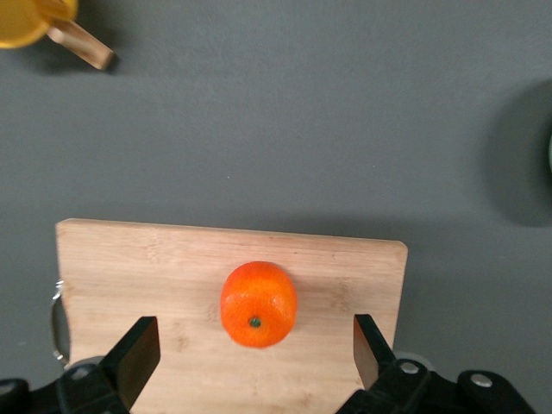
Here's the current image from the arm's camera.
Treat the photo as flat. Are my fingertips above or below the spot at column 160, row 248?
below
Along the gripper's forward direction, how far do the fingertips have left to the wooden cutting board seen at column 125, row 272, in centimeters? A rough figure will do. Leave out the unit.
16
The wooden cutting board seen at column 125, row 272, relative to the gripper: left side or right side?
left
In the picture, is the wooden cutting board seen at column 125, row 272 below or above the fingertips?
above
